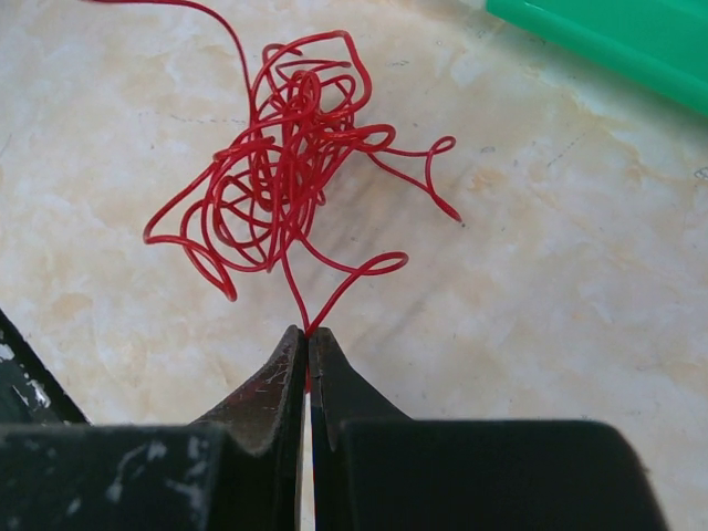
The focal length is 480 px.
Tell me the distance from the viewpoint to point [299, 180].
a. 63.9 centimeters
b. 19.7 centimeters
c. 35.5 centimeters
b. 19.7 centimeters
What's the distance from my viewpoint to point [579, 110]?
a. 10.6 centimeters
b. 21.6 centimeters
b. 21.6 centimeters
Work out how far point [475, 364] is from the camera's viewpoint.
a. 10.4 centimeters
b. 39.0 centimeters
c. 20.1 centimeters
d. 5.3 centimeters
c. 20.1 centimeters
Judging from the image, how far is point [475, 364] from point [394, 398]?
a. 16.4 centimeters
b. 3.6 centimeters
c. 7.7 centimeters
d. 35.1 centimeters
b. 3.6 centimeters
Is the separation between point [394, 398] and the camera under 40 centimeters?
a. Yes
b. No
a. Yes
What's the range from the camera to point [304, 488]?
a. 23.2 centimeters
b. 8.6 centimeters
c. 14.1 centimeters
b. 8.6 centimeters
